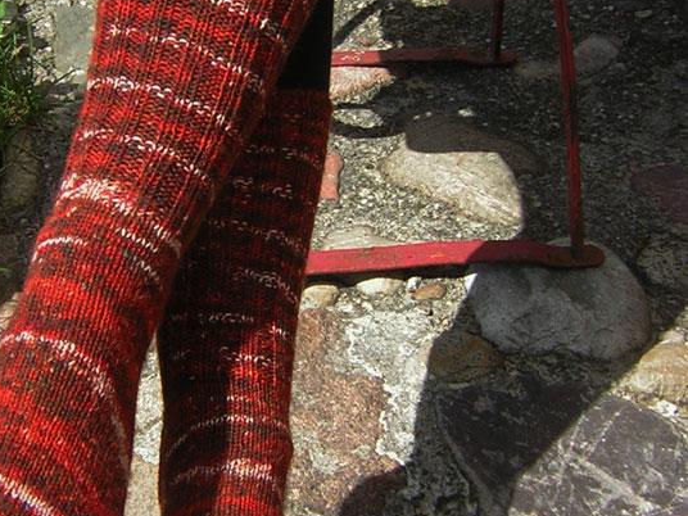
How long does the gray stone at column 562, row 309 measure from end to end (mm)? Tell me briefly.
Probably 140 mm.
Any idea how far the knitted red sock at column 126, row 208 is from the gray stone at column 562, row 309 (mm)? Tell me briefly.
I'd say 488 mm.
